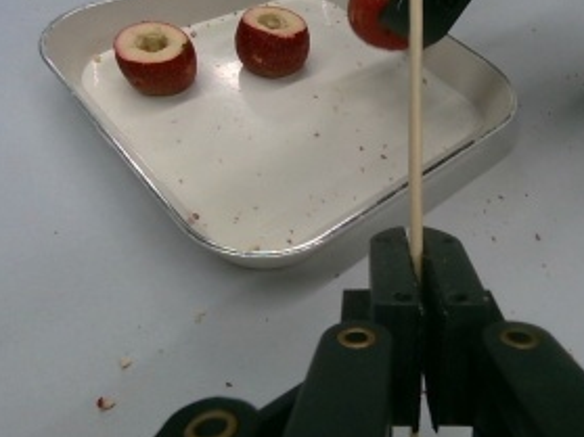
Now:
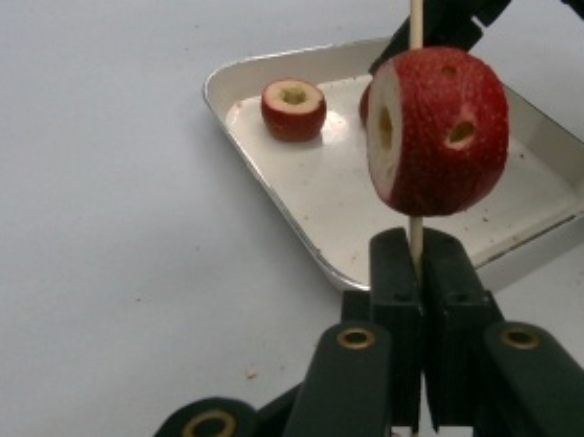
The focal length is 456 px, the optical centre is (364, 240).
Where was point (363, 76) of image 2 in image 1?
[242, 10]
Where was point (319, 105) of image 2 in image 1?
[183, 49]
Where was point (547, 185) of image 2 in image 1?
[451, 110]
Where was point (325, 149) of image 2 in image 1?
[200, 100]
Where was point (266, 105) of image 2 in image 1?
[120, 56]
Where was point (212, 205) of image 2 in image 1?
[70, 181]
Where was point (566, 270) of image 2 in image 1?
[472, 200]
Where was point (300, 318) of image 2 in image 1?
[178, 295]
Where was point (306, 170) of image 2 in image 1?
[179, 126]
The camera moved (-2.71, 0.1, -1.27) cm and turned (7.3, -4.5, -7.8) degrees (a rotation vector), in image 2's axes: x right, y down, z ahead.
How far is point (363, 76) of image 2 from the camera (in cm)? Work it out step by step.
In image 1: (242, 10)
Lens distortion: small
Without the rotation = (242, 10) rotated by (-7.3, 4.5, 7.8) degrees = (311, 71)
Disparity in x = 311 - 363 = -52 px
Pixels from centre = 311 - 364 = -53 px
Depth = (focal length * move right - pixels from centre * move ahead) / disparity = (456 * (-2.71) - (-53) * (-1.27)) / (-52) = (-1235.76 - 67.31) / (-52) = -1303.07 / (-52) = 25.1 cm
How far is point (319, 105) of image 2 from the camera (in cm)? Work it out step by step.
In image 1: (183, 49)
Lens distortion: small
Without the rotation = (183, 49) rotated by (-7.3, 4.5, 7.8) degrees = (252, 99)
Disparity in x = 252 - 319 = -67 px
Pixels from centre = 252 - 364 = -112 px
Depth = (focal length * move right - pixels from centre * move ahead) / disparity = (456 * (-2.71) - (-112) * (-1.27)) / (-67) = (-1235.76 - 142.24) / (-67) = -1378 / (-67) = 20.6 cm
